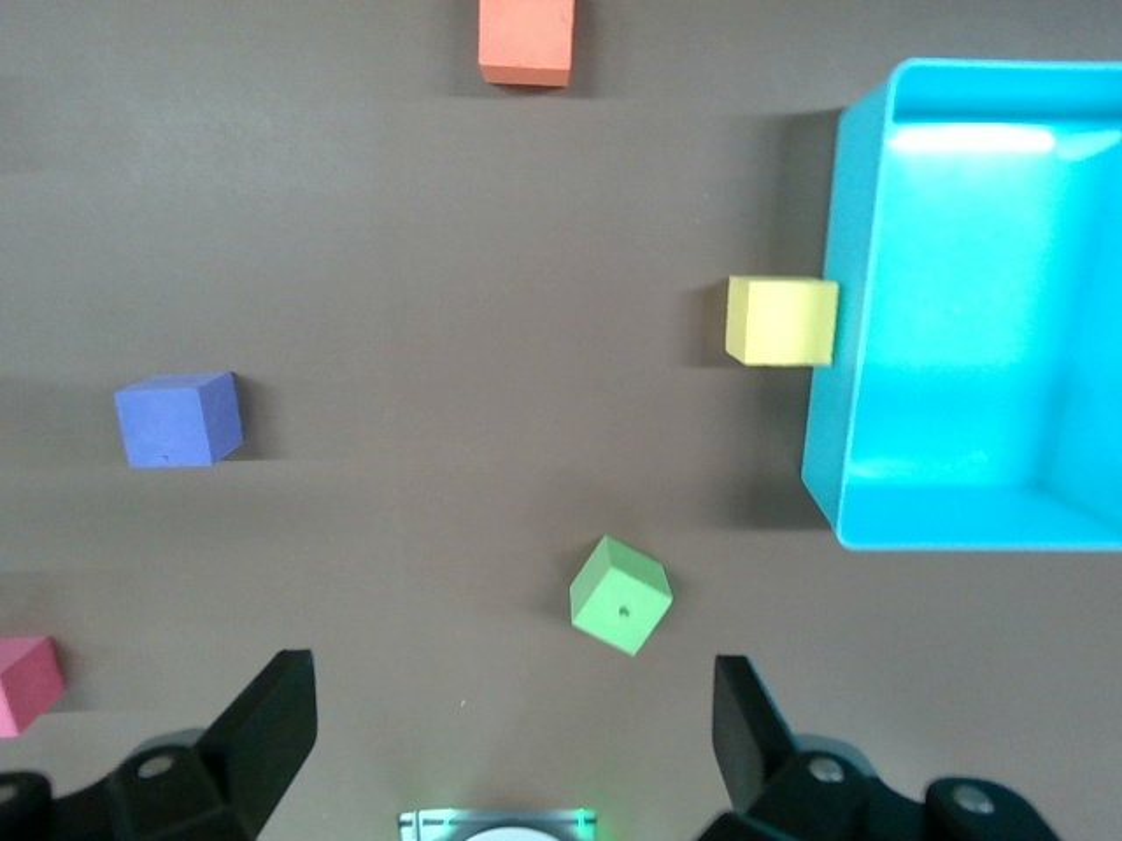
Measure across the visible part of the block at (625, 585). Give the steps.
Real size: about 8.0 cm
Edge pixels: (597, 637), (643, 554)
Size in pixels = sqrt((643 - 597)^2 + (637 - 554)^2) = 95 px
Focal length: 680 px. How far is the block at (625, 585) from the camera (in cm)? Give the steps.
Distance from the camera = focal length * real size / size in pixels = 680 * 8.0 / 95 = 57.3 cm
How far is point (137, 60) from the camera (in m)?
0.482
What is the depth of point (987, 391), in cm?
56.2
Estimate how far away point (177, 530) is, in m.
0.583
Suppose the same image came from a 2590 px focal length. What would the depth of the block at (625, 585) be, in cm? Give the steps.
Distance from the camera = focal length * real size / size in pixels = 2590 * 8.0 / 95 = 218.1 cm
